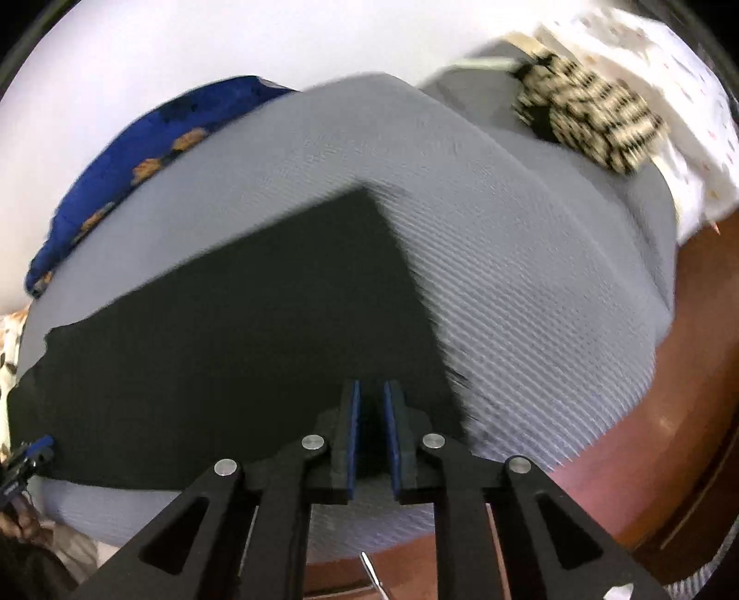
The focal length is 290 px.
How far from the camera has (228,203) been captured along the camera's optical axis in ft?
0.853

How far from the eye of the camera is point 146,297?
22.0 cm

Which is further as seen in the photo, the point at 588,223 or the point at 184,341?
the point at 588,223

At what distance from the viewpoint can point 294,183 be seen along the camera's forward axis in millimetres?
249

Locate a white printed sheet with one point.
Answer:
(683,93)

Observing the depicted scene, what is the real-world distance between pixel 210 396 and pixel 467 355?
157mm

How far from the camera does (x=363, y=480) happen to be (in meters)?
0.123

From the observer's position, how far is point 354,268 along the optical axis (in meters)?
0.183

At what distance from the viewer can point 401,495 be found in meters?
0.065

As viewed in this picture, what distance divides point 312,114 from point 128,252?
32.1cm

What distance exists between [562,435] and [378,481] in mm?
99

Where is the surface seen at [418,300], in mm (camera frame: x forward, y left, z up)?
(164, -29, 8)

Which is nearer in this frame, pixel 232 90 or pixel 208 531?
pixel 208 531

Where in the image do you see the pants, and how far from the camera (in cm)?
(259,323), 17.7 cm

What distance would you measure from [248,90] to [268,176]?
268 millimetres

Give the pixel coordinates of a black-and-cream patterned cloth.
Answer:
(586, 120)

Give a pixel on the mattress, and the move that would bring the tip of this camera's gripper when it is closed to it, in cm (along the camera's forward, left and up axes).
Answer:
(530, 277), offset (2.8, -10.1, 5.9)

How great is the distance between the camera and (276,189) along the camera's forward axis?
0.251 metres

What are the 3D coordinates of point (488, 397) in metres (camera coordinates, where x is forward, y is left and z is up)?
(0.131, -0.061, -0.042)

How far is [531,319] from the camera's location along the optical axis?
14.5 cm

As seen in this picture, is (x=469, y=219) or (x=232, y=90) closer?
(x=469, y=219)
